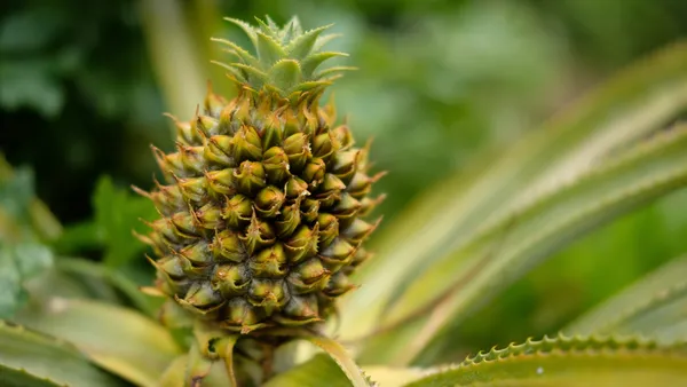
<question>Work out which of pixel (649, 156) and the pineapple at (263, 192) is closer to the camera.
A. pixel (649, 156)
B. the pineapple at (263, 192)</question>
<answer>B</answer>
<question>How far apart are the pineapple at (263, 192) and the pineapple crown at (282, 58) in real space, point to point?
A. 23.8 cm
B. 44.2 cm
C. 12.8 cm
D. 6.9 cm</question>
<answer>D</answer>
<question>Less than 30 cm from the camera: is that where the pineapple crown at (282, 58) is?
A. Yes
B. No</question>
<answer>B</answer>
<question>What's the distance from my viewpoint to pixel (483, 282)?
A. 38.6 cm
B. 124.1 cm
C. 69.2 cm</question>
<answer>C</answer>
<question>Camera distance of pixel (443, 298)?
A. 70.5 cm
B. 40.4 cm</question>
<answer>A</answer>
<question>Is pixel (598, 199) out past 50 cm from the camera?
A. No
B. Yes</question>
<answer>B</answer>
